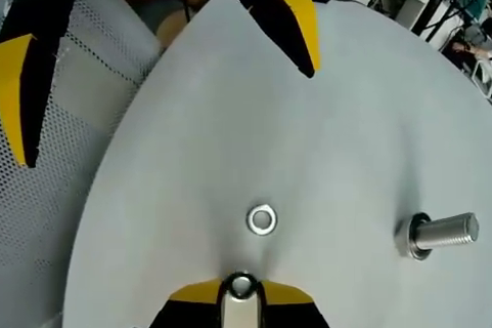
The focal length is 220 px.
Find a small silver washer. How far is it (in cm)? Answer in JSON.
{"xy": [263, 208], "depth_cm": 13.3}
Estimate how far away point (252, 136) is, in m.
0.15
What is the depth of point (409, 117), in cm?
15.6
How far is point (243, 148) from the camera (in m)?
0.14
